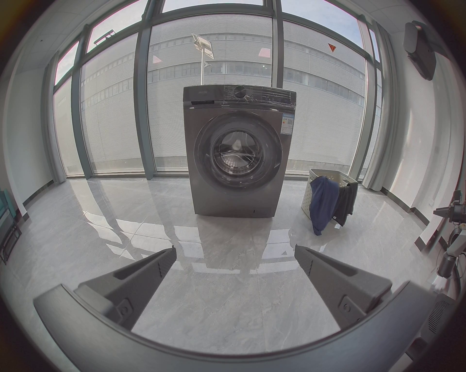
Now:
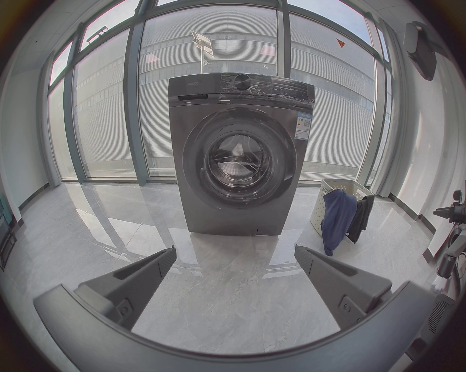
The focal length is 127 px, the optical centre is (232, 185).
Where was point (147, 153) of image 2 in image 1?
[154, 149]
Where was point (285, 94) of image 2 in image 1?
[272, 100]
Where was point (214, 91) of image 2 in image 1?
[219, 98]
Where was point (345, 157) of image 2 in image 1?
[337, 153]
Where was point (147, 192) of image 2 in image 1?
[154, 185]
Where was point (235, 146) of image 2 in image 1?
[235, 141]
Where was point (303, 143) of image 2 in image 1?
[288, 137]
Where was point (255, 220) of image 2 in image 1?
[251, 202]
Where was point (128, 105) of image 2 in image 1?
[137, 106]
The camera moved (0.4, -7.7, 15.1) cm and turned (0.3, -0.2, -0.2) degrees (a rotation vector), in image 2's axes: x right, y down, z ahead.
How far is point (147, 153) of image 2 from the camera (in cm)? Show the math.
In image 1: (154, 149)
Lens distortion: too large to triangulate
Depth by eye ≈ 127.8 cm
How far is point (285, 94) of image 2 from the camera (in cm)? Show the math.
In image 1: (272, 100)
Lens distortion: too large to triangulate
Depth by eye ≈ 38.9 cm
